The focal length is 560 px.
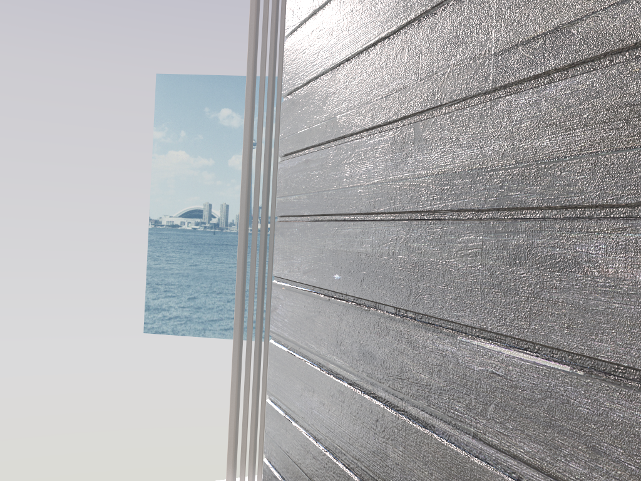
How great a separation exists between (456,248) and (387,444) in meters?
0.29

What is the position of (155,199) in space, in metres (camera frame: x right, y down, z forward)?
(-9.33, -2.32, 31.40)

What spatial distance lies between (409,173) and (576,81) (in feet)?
0.86

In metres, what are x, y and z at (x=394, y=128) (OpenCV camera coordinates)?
(0.10, -0.15, 0.76)

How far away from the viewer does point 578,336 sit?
0.47 metres

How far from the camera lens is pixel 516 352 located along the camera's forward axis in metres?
0.54

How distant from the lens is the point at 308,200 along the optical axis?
39.9 inches

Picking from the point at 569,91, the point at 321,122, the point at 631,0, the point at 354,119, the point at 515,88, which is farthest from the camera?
the point at 321,122

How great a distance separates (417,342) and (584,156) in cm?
31

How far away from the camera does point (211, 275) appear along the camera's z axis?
31083 mm

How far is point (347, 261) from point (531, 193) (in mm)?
380

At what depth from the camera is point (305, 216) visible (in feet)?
3.40

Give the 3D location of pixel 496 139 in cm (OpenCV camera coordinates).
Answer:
(18, -10, 57)

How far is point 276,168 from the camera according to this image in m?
1.65

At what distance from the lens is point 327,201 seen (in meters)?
0.94

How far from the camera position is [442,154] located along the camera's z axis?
0.66m

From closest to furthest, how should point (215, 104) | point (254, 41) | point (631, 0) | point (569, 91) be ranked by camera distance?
point (631, 0)
point (569, 91)
point (254, 41)
point (215, 104)

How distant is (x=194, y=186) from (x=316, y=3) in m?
31.1

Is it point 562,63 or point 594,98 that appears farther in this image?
point 562,63

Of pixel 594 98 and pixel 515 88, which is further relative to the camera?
pixel 515 88

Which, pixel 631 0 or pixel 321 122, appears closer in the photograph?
pixel 631 0

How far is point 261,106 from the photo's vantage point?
5.34ft

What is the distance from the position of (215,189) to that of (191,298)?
626 cm
